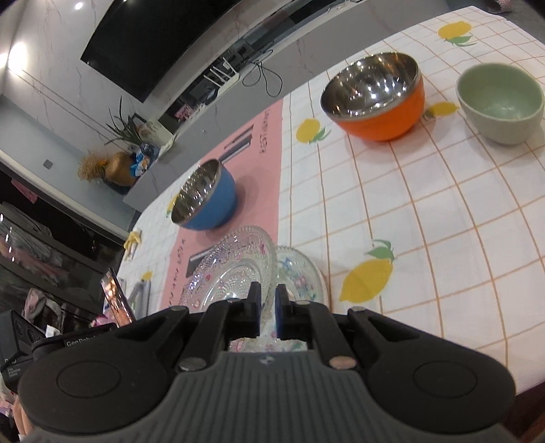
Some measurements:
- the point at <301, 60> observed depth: 123.9 centimeters
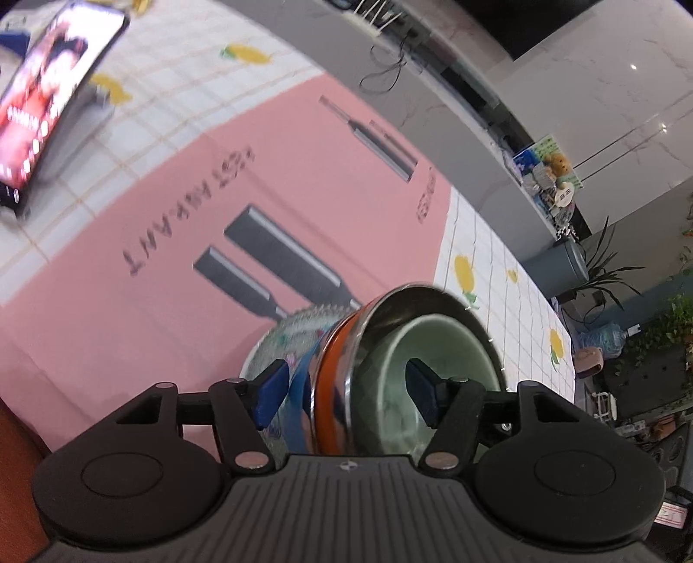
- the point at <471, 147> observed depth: 134.5 centimeters
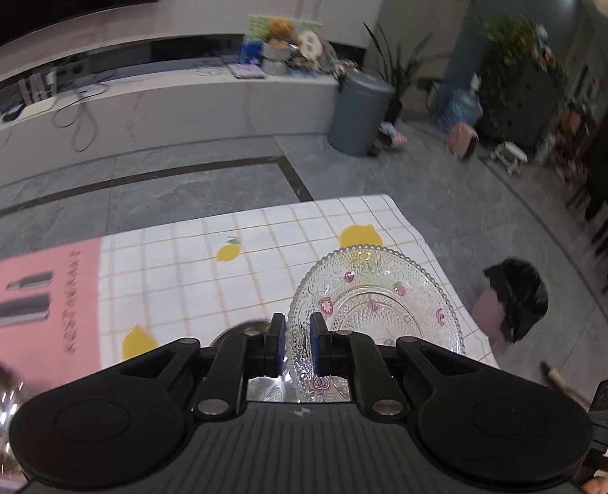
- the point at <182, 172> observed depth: 113.9 centimeters
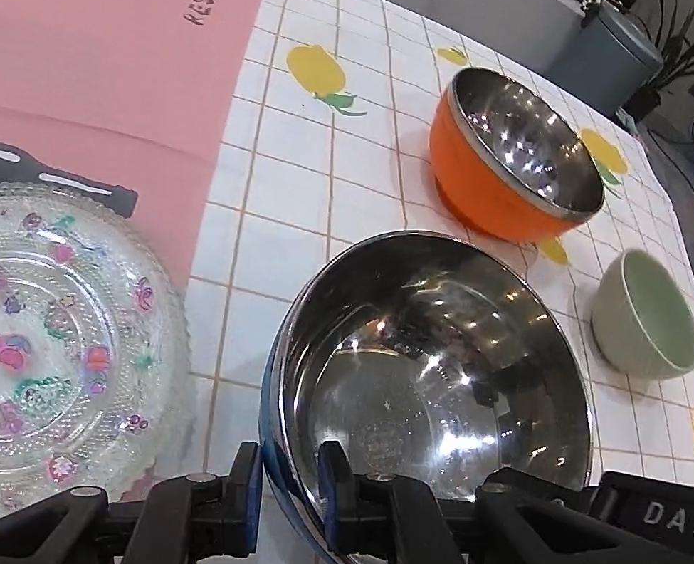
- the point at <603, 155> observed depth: 55.2 centimeters
